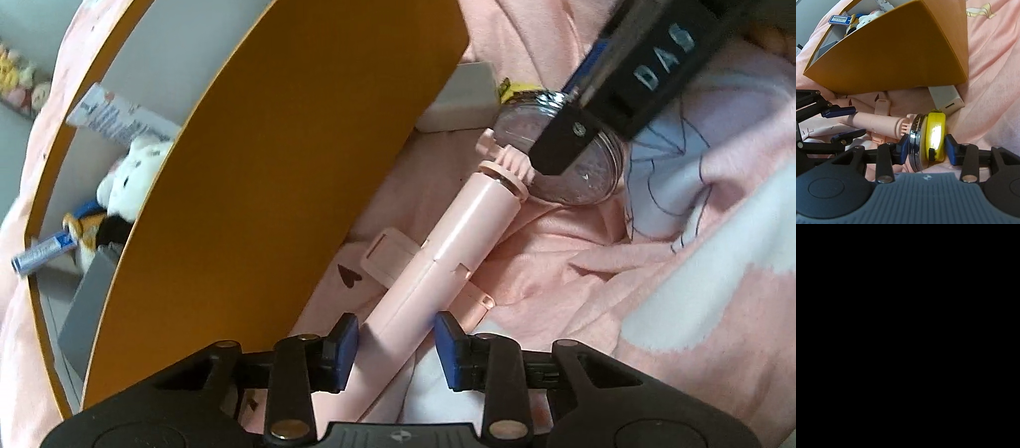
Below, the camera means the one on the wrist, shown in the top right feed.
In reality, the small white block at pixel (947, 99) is 3.3cm wide.
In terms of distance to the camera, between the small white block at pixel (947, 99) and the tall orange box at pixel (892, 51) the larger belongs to the small white block.
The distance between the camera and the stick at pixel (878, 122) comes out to 19.3cm.
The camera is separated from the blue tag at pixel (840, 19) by 27.0cm.
